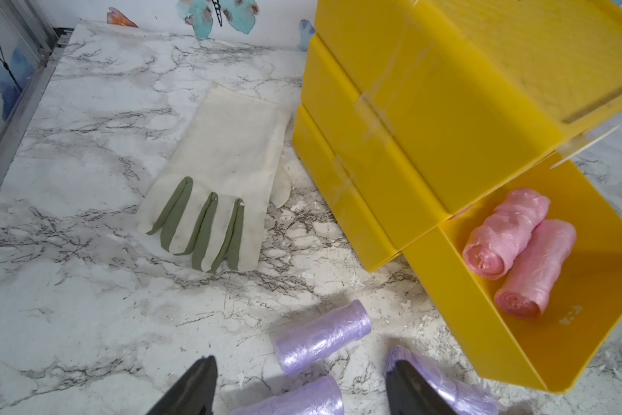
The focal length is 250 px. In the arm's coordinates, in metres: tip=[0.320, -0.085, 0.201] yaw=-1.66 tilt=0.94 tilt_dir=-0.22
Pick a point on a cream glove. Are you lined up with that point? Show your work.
Cream glove: pixel (223, 167)
Where the gripper would land, going straight down: (266, 364)
Error right in the image ≈ -0.070 m
Error up in the image ≈ 0.216 m
Image right, in the arm's axes = (cos(yaw), sin(yaw)) = (cos(-1.66), sin(-1.66)) = (-0.089, -0.996)
Image up, in the arm's axes = (-sin(yaw), cos(yaw)) = (0.996, -0.089)
Move = error right × image right + error up × image up = -0.070 × (-0.089, -0.996) + 0.216 × (0.996, -0.089) = (0.221, 0.050) m
Goal = tip + move = (0.320, -0.085) + (0.221, 0.050) = (0.541, -0.035) m
Distance to move = √(0.221² + 0.050²) = 0.227 m
Lined up (within 0.02 m)? 0.227 ≥ 0.02, so no
